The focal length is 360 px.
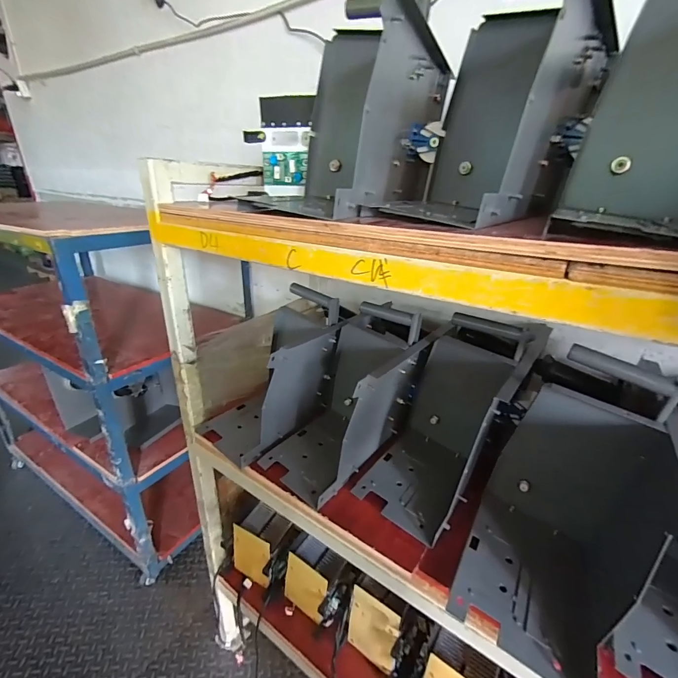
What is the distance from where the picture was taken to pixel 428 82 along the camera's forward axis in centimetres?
69.8

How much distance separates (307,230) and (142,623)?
1.68 m

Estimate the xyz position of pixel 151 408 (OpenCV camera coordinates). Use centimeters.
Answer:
(-83.0, 30.9, 158.4)

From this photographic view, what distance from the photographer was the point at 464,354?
70.8 centimetres

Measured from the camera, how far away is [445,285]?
37.0cm

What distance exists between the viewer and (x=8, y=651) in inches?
50.84

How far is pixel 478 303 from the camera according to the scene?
356mm

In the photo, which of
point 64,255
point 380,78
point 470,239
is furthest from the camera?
point 64,255

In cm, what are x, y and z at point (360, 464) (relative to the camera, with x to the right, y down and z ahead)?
(4.3, 25.3, 72.1)

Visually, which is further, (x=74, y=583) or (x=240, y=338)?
(x=74, y=583)

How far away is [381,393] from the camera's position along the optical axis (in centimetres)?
67.7

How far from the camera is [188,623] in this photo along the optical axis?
4.458ft

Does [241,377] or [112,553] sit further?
[112,553]

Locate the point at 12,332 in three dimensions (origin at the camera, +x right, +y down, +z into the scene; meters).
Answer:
(-1.230, -0.023, 1.348)

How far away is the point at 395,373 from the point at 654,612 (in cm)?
49.2

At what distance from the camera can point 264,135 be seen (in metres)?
0.74

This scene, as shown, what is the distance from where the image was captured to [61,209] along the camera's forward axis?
1.36 metres

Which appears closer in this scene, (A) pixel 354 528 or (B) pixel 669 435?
(B) pixel 669 435

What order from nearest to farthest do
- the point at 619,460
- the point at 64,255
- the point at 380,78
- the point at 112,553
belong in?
1. the point at 380,78
2. the point at 619,460
3. the point at 64,255
4. the point at 112,553

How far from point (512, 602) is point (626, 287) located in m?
0.46

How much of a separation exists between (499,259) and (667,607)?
1.857ft

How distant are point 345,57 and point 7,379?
2169mm

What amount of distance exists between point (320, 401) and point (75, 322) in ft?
2.26
